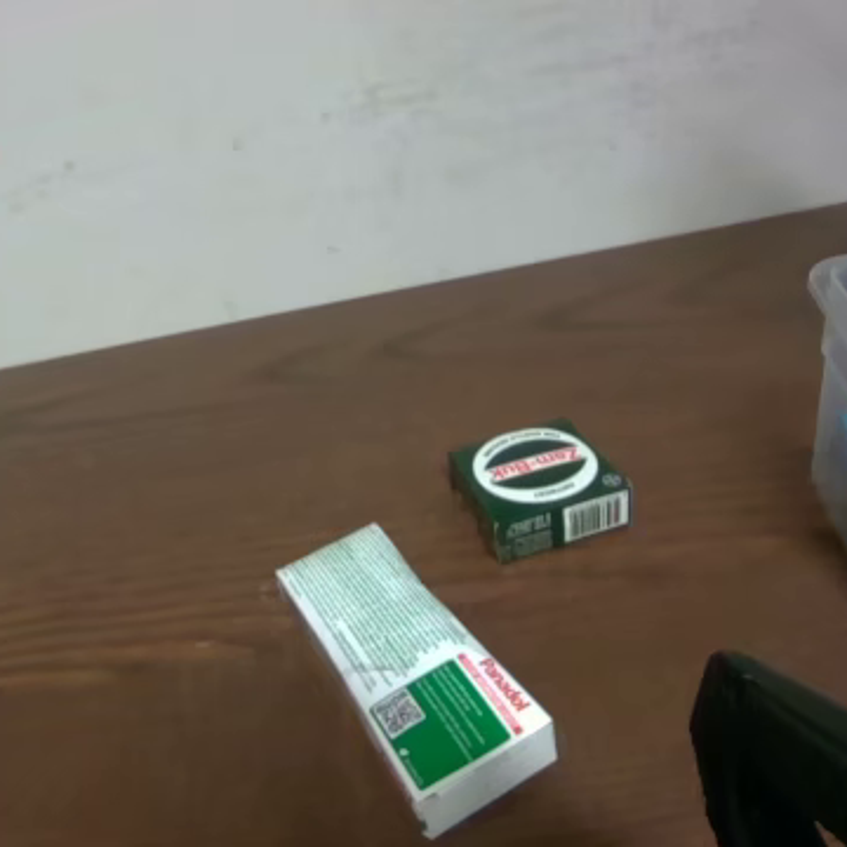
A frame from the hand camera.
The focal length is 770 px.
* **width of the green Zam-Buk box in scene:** 6 centimeters.
